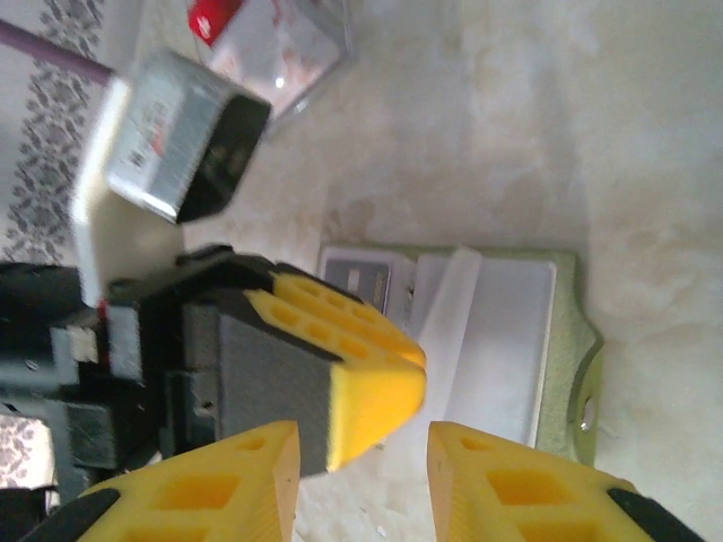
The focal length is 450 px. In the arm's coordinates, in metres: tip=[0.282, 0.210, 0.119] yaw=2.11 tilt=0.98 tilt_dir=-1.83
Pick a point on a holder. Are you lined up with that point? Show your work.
Holder: pixel (565, 373)
Going straight down, the gripper lands at: (562, 405)
Error right in the image: about 0.000 m
Error up in the image: about 0.013 m
Image right, in the arm's axes = (cos(yaw), sin(yaw)) = (cos(2.11), sin(2.11)) = (-0.513, 0.858)
Image up, in the arm's axes = (-sin(yaw), cos(yaw)) = (-0.858, -0.513)
Move = error right * image right + error up * image up = 0.000 * (-0.513, 0.858) + 0.013 * (-0.858, -0.513) = (-0.011, -0.007) m
Goal = tip + move = (0.282, 0.210) + (-0.011, -0.007) = (0.271, 0.203) m
Distance to move = sqrt((-0.011)^2 + (-0.007)^2) = 0.013 m
Lined up (within 0.02 m)? 0.013 < 0.02, so yes
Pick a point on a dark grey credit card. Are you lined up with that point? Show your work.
Dark grey credit card: pixel (359, 280)
Going straight down, the gripper lands at: (562, 405)
Error right in the image: about -0.099 m
Error up in the image: about 0.059 m
Image right, in the arm's axes = (cos(yaw), sin(yaw)) = (cos(2.11), sin(2.11)) = (-0.513, 0.858)
Image up, in the arm's axes = (-sin(yaw), cos(yaw)) = (-0.858, -0.513)
Move = error right * image right + error up * image up = -0.099 * (-0.513, 0.858) + 0.059 * (-0.858, -0.513) = (0.000, -0.115) m
Goal = tip + move = (0.282, 0.210) + (0.000, -0.115) = (0.282, 0.095) m
Distance to move = sqrt(0.000^2 + (-0.115)^2) = 0.115 m
Lined up (within 0.02 m)? 0.115 >= 0.02, so no
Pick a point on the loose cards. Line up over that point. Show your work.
Loose cards: pixel (266, 45)
Going straight down, the gripper lands at: (562, 405)
Error right in the image: about -0.151 m
Error up in the image: about 0.214 m
Image right, in the arm's axes = (cos(yaw), sin(yaw)) = (cos(2.11), sin(2.11)) = (-0.513, 0.858)
Image up, in the arm's axes = (-sin(yaw), cos(yaw)) = (-0.858, -0.513)
Move = error right * image right + error up * image up = -0.151 * (-0.513, 0.858) + 0.214 * (-0.858, -0.513) = (-0.106, -0.239) m
Goal = tip + move = (0.282, 0.210) + (-0.106, -0.239) = (0.176, -0.029) m
Distance to move = sqrt((-0.106)^2 + (-0.239)^2) = 0.261 m
Lined up before the move (within 0.02 m)? 0.261 >= 0.02, so no
